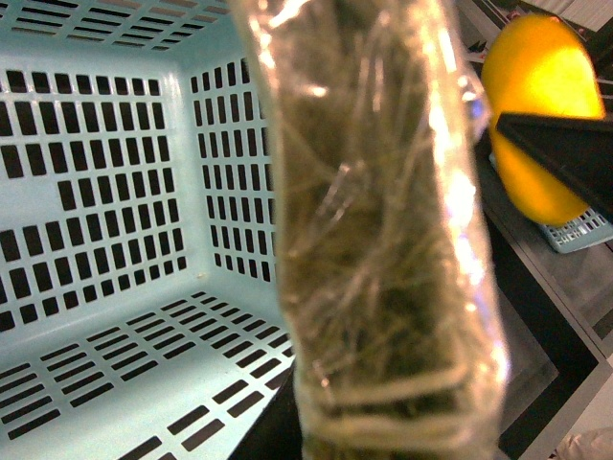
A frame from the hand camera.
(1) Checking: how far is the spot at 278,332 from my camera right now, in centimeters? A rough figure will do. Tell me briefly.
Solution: The camera is separated from the spot at 278,332 by 28 centimeters.
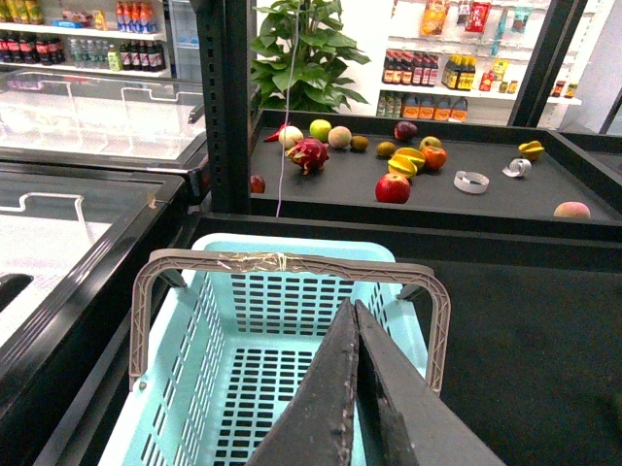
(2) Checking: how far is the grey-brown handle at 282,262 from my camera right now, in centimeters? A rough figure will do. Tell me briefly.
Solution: The camera is separated from the grey-brown handle at 282,262 by 35 centimeters.
